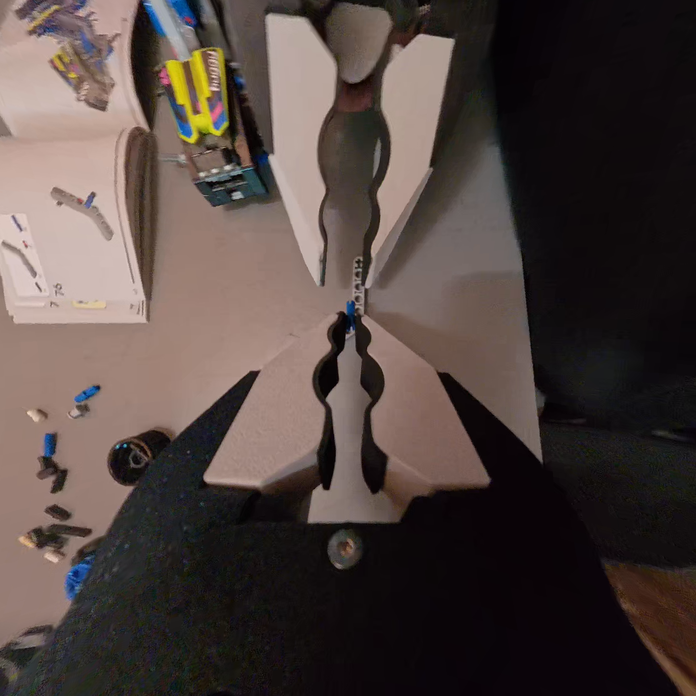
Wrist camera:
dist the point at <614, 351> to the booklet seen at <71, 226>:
33.4 cm
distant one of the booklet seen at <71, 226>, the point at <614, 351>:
The booklet seen at <71, 226>
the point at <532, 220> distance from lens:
17.4 cm
